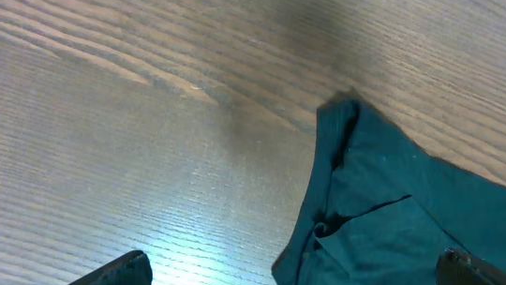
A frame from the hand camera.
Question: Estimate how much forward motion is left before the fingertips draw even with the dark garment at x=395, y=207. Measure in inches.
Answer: 7.0 in

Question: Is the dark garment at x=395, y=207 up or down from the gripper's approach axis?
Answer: Down

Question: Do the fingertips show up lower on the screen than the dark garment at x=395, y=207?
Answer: Yes

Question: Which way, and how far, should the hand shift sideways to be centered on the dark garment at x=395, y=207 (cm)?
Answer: Right by 10.0 cm

